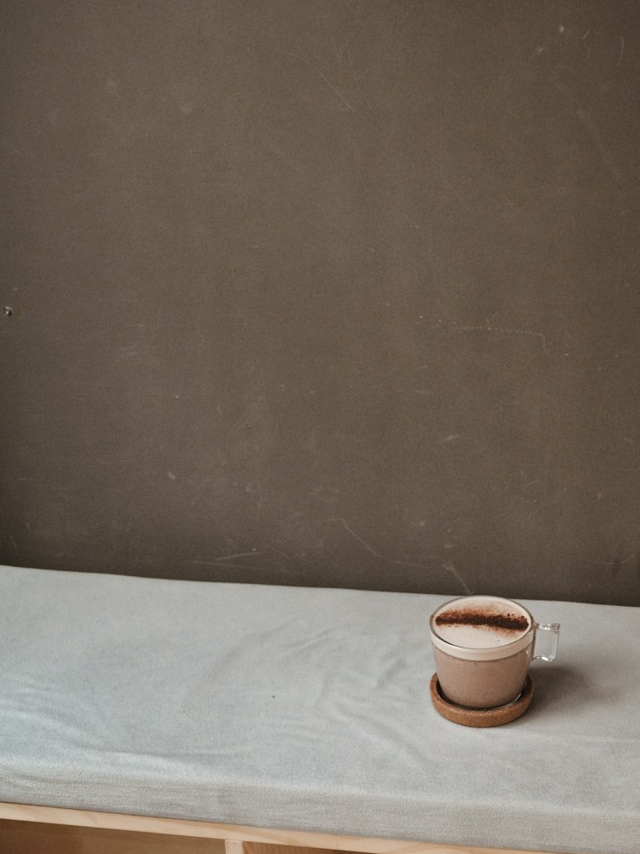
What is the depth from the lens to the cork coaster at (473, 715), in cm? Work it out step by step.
Edge pixels: (430, 697), (532, 699)
True size across the line of sight ≈ 12.5 cm
Size in the image = √((532 − 430)² + (699 − 697)²) = 102 px
Focal length ≈ 990 px
Distance = focal length × true size ÷ size in the image = 990 × 12.5 ÷ 102 = 121.3 cm
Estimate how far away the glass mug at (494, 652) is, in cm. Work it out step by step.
Edge pixels: (431, 649), (557, 649)
True size across the line of sight ≈ 15.4 cm
Size in the image = 557 − 431 = 126 px
Distance = focal length × true size ÷ size in the image = 990 × 15.4 ÷ 126 = 121.0 cm
